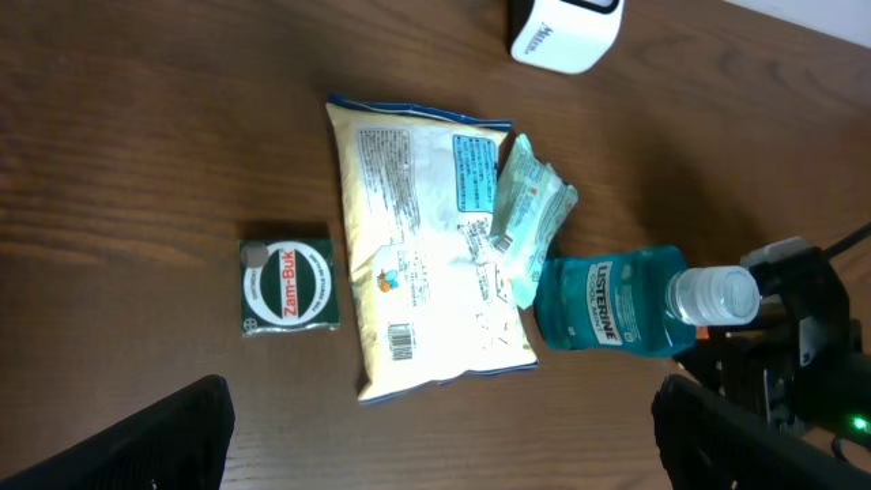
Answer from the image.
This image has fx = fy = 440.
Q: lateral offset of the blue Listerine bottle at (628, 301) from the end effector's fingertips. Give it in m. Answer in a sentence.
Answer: Measured sideways from the fingers, the position of the blue Listerine bottle at (628, 301) is 0.124 metres to the right.
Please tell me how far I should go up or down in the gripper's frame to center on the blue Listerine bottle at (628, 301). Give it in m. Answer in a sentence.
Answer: For the arm to point straight at the blue Listerine bottle at (628, 301), its up/down shift in the gripper's own frame is 0.088 metres down.
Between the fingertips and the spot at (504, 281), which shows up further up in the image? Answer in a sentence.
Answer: In the image, the spot at (504, 281) appears further up.
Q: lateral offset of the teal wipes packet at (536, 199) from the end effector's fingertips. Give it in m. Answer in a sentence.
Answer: Measured sideways from the fingers, the position of the teal wipes packet at (536, 199) is 0.079 metres to the right.
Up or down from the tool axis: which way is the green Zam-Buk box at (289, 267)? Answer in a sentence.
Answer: In the gripper frame, the vertical direction toward the green Zam-Buk box at (289, 267) is down.
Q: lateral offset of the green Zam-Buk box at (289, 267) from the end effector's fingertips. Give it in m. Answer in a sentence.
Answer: Measured sideways from the fingers, the position of the green Zam-Buk box at (289, 267) is 0.099 metres to the left.
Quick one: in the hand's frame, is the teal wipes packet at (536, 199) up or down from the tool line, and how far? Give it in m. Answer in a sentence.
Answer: The up/down offset of the teal wipes packet at (536, 199) from the tool axis, in the gripper's own frame, is 0.053 metres down.
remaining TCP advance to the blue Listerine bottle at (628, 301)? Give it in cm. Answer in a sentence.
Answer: Along where the gripper points, the separation between its tips and the blue Listerine bottle at (628, 301) is 17.3 centimetres.
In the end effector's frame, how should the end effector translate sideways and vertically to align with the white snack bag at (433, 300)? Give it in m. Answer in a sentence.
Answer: Aligning the claw with the white snack bag at (433, 300) in the gripper's frame takes 0.004 metres to the left and 0.097 metres down.
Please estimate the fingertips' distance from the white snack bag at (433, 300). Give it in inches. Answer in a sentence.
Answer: The Euclidean distance from the gripper fingertips to the white snack bag at (433, 300) is 8.3 inches.
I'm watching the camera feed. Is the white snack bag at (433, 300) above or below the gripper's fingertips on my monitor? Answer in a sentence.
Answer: In the image, the white snack bag at (433, 300) is above the gripper's fingertips.
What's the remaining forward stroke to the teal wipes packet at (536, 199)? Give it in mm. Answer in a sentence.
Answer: Along the gripper's pointing direction, the teal wipes packet at (536, 199) lies ahead of the fingertips by 270 millimetres.
